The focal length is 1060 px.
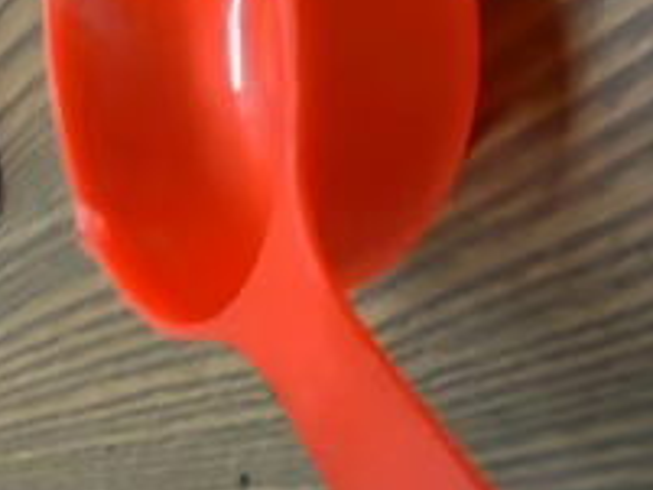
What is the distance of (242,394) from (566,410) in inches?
2.65

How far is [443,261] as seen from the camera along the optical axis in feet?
0.435

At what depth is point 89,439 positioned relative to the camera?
0.229 m

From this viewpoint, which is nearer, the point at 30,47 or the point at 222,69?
the point at 222,69

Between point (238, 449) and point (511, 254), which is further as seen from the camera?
point (238, 449)

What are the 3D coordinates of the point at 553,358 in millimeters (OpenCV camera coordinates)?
(26, 13, 123)

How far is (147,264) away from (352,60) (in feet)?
0.146

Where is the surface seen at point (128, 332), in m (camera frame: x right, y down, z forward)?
(-0.038, 0.017, 0.203)

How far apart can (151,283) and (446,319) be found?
0.038 metres

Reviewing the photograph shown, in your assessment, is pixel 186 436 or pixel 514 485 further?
pixel 186 436

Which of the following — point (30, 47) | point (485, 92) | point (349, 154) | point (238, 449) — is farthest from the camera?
point (30, 47)

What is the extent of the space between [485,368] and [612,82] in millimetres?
41

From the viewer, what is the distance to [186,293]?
0.386ft

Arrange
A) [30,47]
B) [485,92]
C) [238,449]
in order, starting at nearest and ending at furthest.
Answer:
1. [485,92]
2. [238,449]
3. [30,47]

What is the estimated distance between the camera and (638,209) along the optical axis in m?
0.109

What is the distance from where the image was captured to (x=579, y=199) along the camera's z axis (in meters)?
0.114

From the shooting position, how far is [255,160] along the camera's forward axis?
4.87 inches

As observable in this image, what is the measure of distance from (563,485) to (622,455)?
10mm

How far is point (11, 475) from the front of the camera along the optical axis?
0.271 meters

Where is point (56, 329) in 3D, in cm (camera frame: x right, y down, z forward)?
(-5.8, 1.8, 22.7)

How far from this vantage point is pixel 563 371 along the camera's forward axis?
12.2cm

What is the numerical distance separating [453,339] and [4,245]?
0.138m

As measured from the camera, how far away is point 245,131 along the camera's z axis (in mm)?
125
